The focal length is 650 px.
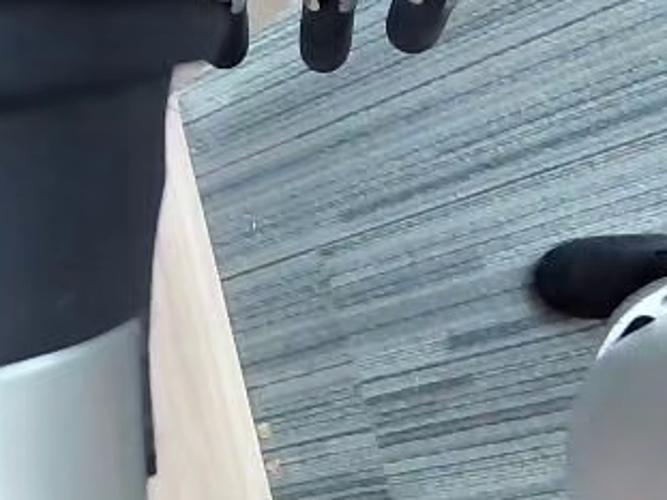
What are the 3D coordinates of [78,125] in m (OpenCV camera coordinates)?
(-0.021, -0.010, 0.051)

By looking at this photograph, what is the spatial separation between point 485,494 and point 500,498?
0.48 inches

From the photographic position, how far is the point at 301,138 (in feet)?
2.219

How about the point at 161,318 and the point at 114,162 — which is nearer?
the point at 114,162

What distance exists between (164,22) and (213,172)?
2.187 ft

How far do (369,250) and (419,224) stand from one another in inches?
2.10

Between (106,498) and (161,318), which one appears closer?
(106,498)

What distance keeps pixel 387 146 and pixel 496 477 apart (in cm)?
31.4

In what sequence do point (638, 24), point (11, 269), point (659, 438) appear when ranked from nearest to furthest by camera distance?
point (11, 269), point (659, 438), point (638, 24)

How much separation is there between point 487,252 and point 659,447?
0.439 meters

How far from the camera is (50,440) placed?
0.192ft

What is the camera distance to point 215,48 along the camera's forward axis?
62 millimetres

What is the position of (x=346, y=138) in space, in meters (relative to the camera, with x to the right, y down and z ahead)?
(0.012, -0.114, 0.662)

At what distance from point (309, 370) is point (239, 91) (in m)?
0.310

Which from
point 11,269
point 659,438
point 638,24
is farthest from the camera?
point 638,24

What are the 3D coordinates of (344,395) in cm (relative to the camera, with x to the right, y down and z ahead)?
(0.8, 14.1, 64.6)

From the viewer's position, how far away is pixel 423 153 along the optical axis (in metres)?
0.638

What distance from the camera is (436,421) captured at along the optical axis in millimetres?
621

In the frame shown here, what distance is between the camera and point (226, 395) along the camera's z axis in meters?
0.648

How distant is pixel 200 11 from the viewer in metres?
0.057

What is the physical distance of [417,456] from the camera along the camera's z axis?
0.624 meters

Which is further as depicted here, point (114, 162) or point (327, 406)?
point (327, 406)

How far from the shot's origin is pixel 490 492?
605 millimetres
